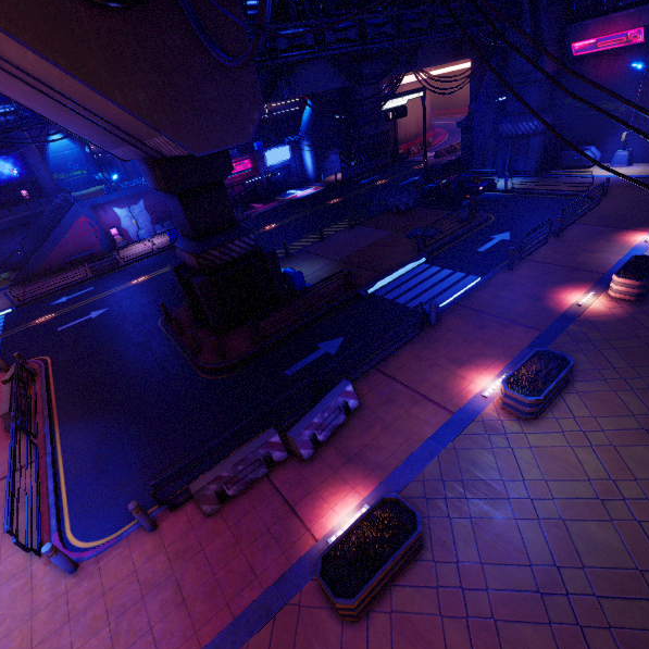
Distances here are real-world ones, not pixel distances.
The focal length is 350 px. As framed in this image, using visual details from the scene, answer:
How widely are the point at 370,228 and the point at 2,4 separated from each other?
19977mm

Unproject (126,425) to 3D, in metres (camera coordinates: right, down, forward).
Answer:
(-7.09, 3.64, 12.31)

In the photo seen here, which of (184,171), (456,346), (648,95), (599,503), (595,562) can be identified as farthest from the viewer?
(648,95)

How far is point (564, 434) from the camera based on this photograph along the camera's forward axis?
8663 millimetres

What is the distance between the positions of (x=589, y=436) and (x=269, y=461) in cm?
813

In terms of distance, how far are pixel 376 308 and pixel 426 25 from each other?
15.1 metres

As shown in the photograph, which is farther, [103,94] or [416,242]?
[416,242]

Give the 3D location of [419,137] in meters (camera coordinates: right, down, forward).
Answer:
(12.81, -25.28, 48.02)

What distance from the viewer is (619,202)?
20.0 m

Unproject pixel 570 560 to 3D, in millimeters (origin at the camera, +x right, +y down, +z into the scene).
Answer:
(4632, 4459, 6479)

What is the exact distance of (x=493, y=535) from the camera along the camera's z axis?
7.07m

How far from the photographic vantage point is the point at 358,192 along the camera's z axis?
113 feet

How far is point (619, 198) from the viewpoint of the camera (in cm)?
2051

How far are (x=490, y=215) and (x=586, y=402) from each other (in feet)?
54.1

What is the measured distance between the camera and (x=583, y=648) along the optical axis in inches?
215

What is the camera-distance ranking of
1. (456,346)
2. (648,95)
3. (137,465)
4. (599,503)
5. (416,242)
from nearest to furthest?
1. (599,503)
2. (137,465)
3. (456,346)
4. (416,242)
5. (648,95)

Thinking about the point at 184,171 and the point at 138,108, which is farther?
the point at 184,171

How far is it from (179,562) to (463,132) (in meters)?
37.0

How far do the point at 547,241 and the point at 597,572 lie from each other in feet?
51.0

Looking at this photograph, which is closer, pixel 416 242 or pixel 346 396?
pixel 346 396

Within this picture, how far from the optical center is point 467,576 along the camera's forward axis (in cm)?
655

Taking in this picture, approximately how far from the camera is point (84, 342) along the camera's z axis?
60.6 feet

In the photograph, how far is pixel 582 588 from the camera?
6.10 meters
